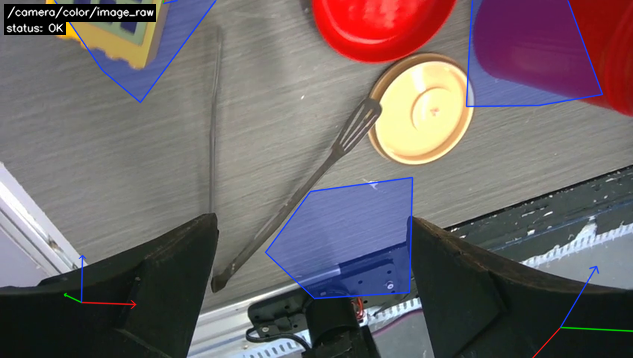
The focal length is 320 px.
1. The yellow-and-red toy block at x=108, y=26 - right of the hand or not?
no
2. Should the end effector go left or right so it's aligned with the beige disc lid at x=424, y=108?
right
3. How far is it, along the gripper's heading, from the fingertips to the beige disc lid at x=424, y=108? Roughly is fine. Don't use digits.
eighteen centimetres
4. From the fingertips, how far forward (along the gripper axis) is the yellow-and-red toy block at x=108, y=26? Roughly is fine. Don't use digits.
fourteen centimetres
